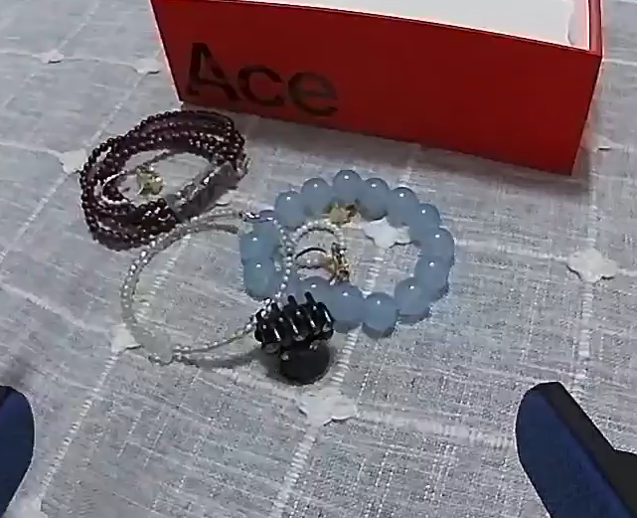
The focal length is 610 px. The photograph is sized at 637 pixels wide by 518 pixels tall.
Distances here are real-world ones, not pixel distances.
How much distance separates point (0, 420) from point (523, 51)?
18.7 cm

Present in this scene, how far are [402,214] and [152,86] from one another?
0.15 metres

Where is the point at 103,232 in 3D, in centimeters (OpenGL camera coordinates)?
(-8.3, 1.0, -22.9)

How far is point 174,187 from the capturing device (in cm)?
24.2

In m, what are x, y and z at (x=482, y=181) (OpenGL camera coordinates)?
(0.063, 0.029, -0.227)

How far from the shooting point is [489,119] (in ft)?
0.72

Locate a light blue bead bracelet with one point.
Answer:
[349, 263]

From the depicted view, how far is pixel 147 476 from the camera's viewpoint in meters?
0.17

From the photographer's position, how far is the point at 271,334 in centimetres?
18.2

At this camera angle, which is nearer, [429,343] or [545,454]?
[545,454]

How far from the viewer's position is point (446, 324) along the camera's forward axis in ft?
0.63

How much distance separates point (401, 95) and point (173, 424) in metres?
0.14

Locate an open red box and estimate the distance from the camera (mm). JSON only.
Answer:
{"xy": [395, 84], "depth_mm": 224}

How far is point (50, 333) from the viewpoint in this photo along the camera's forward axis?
201mm

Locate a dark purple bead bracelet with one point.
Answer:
[165, 178]

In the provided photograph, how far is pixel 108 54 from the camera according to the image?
309 millimetres

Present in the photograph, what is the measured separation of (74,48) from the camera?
31.7 centimetres

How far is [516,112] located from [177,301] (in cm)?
13.9

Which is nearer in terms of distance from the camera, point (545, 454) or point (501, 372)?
point (545, 454)

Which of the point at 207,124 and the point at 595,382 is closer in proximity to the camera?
the point at 595,382

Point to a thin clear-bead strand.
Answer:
[175, 303]
